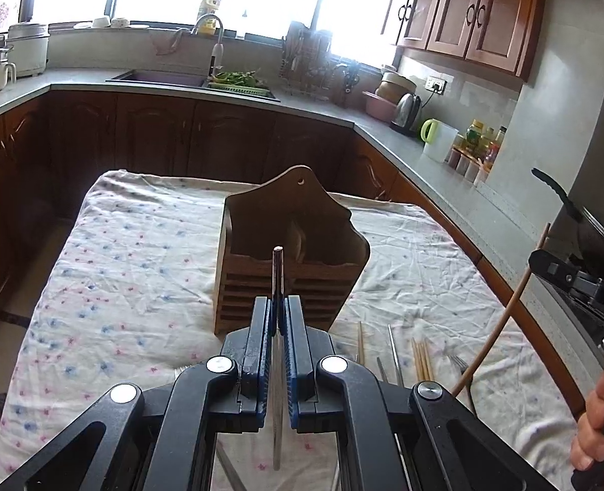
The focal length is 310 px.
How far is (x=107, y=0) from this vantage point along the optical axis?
1.182 m

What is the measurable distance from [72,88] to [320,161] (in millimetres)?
1192

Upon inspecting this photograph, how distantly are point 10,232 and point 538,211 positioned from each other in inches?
74.95

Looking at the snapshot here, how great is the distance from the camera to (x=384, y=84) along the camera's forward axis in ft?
5.161

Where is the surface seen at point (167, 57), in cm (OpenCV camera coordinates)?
(-73.1, -104.2, 138.1)

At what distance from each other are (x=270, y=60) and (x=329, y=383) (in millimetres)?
1807

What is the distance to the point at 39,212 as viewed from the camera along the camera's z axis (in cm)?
105.4

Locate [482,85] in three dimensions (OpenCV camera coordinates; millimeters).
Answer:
(919, -768, 1208)

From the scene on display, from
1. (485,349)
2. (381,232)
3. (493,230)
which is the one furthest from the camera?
(493,230)

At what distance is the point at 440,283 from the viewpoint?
0.549 meters

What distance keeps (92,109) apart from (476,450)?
147.1 centimetres

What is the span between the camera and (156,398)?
0.212 feet

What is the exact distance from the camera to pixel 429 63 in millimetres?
1572

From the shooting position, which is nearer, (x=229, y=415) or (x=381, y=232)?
(x=229, y=415)

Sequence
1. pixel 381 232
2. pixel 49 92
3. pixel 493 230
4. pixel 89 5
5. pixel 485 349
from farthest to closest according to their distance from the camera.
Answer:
pixel 89 5, pixel 49 92, pixel 493 230, pixel 381 232, pixel 485 349

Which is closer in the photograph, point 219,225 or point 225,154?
point 219,225

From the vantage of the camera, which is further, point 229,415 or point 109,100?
point 109,100

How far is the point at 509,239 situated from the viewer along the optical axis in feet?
2.375

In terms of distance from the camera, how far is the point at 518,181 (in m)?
0.847

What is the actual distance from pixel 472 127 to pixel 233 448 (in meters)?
1.483

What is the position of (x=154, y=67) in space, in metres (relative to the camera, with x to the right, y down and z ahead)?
(-0.812, -0.994, 1.391)

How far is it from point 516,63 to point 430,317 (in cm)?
94.0

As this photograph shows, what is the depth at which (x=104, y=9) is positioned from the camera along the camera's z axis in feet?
3.989
